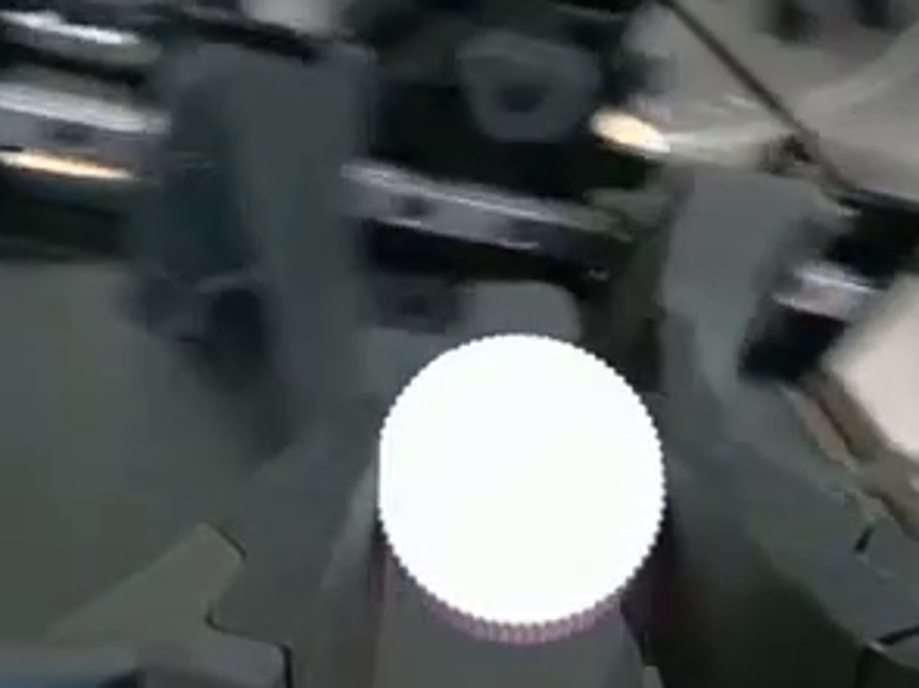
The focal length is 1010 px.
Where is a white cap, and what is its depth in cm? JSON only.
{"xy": [524, 468], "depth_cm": 9.3}
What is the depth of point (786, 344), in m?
0.219
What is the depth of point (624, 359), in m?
0.169
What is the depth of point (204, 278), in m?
0.172
